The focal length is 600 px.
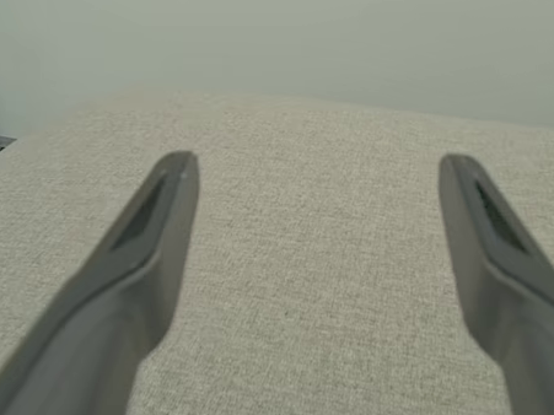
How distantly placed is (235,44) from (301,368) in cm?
59.2

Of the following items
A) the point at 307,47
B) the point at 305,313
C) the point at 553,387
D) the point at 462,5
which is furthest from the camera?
the point at 307,47

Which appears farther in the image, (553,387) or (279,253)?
(279,253)

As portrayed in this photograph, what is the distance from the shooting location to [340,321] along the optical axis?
26.7 cm

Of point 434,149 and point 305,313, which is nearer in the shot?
point 305,313

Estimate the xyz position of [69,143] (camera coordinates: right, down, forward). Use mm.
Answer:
(-145, -46, 423)

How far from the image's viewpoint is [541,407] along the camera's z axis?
0.073 meters

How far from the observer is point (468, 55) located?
68.8cm

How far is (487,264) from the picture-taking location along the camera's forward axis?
88mm

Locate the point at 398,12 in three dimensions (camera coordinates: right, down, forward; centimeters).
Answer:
(14.2, -22.9, 68.2)

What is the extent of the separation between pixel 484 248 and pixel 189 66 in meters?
0.760

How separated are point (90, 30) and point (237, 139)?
0.515 meters

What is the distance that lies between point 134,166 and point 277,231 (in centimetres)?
11.7

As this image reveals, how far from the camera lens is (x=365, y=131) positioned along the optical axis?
0.407 m

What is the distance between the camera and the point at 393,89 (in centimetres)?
74.0

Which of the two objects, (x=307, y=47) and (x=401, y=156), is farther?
(x=307, y=47)

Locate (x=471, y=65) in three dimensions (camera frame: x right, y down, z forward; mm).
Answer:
(230, -169, 694)

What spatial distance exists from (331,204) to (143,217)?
246 mm

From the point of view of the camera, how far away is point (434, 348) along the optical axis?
0.827ft

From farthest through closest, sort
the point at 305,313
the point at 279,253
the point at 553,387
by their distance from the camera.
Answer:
1. the point at 279,253
2. the point at 305,313
3. the point at 553,387

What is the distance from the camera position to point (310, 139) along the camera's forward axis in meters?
0.402

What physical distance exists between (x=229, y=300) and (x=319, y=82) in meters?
0.530

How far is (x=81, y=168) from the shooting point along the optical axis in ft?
1.271
